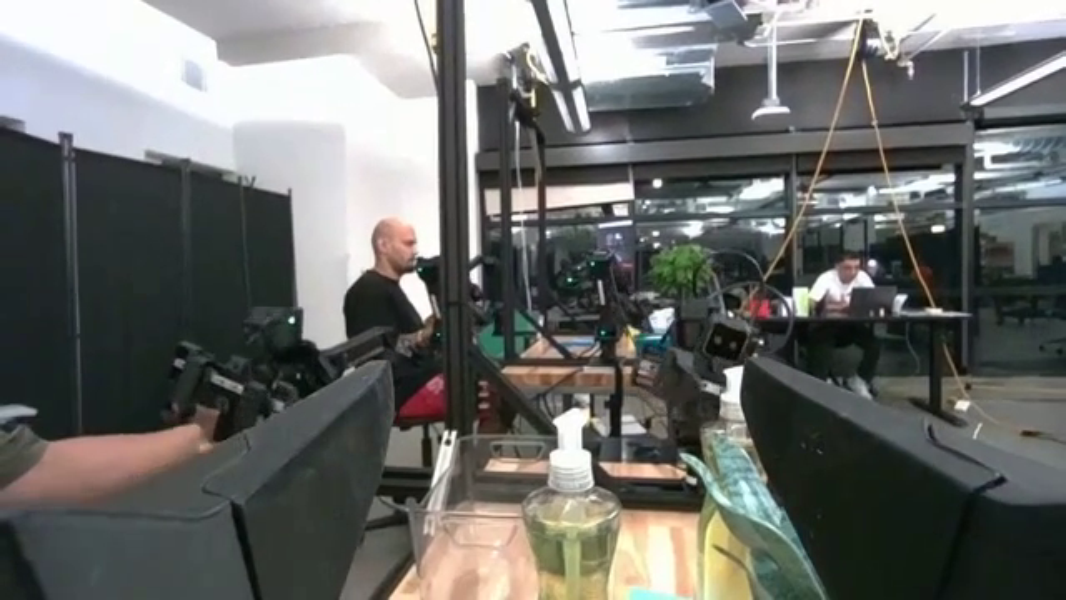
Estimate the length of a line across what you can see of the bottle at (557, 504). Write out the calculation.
Physical size ≈ 6.1 cm
Edges: (523, 504), (620, 504)
Size in pixels = 620 - 523 = 97 px
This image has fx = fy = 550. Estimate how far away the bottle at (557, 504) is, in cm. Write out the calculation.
Distance from the camera = focal length × physical size / size in pixels = 550 × 6.1 / 97 = 34.6 cm
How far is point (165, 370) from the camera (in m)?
2.698
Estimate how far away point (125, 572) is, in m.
0.044
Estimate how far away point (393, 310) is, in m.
2.129
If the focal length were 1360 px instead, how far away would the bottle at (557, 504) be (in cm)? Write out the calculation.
Distance from the camera = focal length × physical size / size in pixels = 1360 × 6.1 / 97 = 85.5 cm
